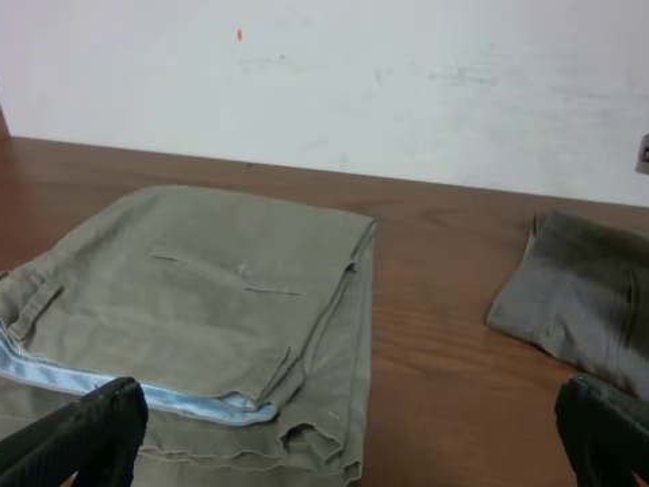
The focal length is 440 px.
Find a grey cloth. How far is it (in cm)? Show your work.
Position in the image: (177, 299)
Opposite edges: (19, 336), (369, 336)
Span in the image = 369 - 19 = 350 px
True span: about 22.7 cm
Depth = focal length * true span / span in the image = 440 * 22.7 / 350 = 28.5 cm
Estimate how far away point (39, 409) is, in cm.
25.9
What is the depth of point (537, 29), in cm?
49.5
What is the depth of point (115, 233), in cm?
36.0
